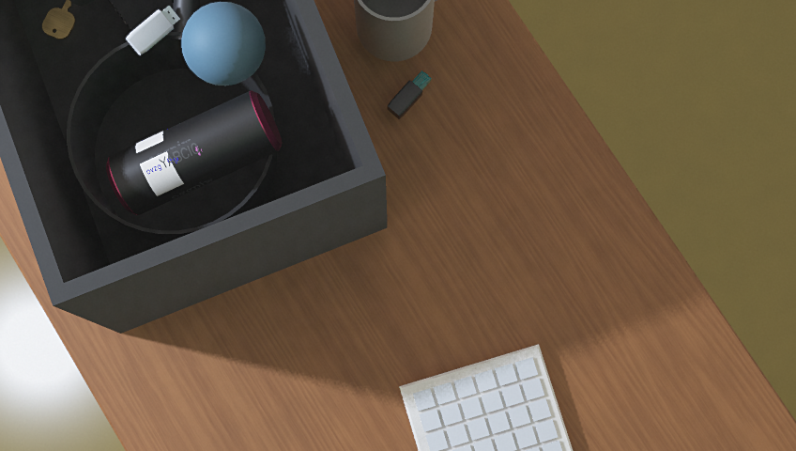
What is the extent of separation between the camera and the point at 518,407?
1.062m

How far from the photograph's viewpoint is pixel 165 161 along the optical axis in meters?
0.946

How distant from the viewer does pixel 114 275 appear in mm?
878

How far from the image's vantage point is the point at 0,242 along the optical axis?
191.3 cm

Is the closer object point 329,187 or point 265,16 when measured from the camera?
point 329,187

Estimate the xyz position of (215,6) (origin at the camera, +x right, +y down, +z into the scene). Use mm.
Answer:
(-144, -172, 949)

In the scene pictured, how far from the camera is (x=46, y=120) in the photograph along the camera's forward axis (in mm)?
1065

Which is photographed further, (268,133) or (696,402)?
(696,402)

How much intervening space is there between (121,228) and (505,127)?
14.43 inches

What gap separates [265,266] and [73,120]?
203mm

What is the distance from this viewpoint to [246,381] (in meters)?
1.083

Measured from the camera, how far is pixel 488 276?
3.610 ft

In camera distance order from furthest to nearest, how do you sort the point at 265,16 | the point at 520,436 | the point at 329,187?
1. the point at 265,16
2. the point at 520,436
3. the point at 329,187

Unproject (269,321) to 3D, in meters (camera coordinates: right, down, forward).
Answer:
(-0.116, 0.087, 1.092)

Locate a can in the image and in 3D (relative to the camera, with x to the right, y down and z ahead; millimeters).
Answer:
(193, 153), at (-160, -56, 945)

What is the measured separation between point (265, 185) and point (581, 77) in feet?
3.436

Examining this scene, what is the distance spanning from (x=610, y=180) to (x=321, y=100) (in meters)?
0.278

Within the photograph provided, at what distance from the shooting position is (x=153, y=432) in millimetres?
1074
